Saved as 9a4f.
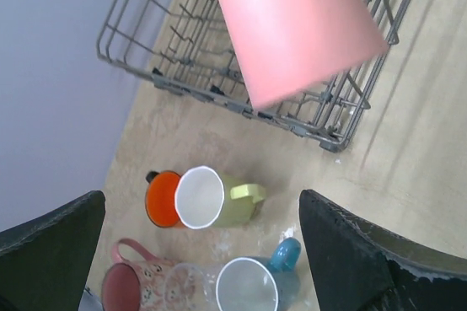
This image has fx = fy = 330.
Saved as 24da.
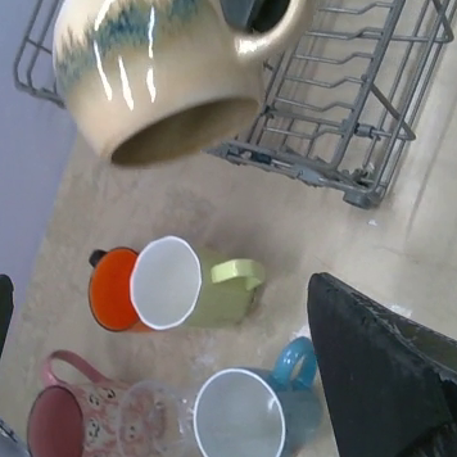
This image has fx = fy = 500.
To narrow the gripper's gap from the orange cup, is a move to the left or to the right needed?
left

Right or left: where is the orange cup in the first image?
left

